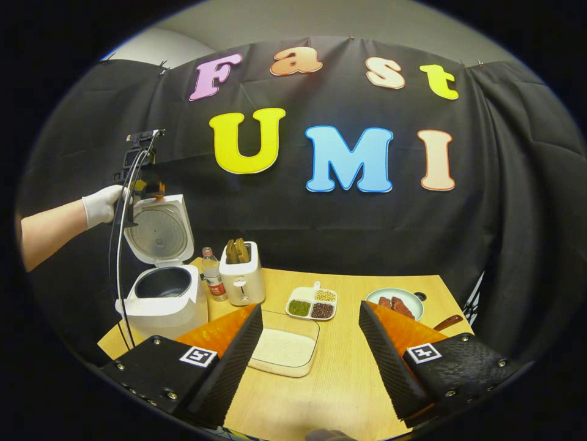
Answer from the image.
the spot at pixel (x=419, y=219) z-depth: 71.7 cm
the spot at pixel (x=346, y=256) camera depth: 82.7 cm
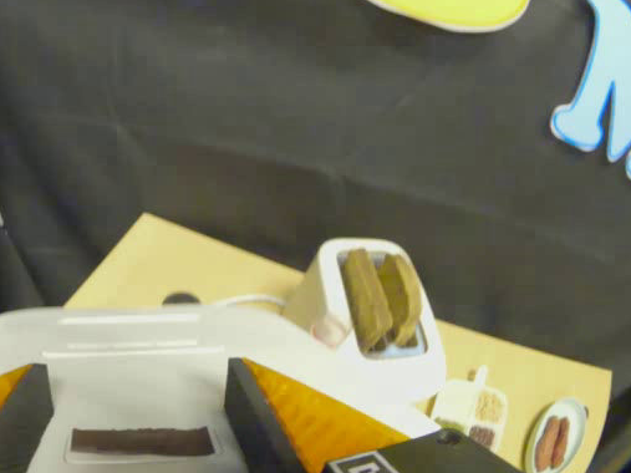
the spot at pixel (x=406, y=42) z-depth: 35.6 cm
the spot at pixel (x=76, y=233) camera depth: 58.4 cm
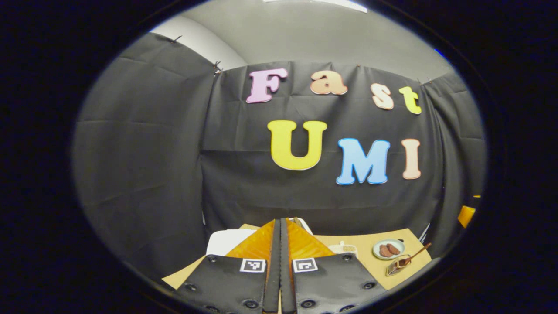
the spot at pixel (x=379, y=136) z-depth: 70.8 cm
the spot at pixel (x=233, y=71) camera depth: 96.2 cm
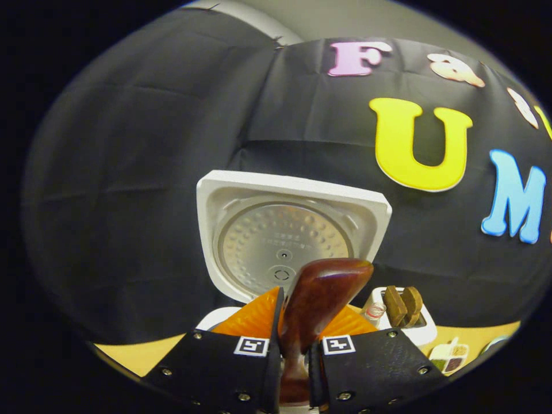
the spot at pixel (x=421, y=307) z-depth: 20.0 cm
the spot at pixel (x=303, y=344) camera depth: 6.9 cm
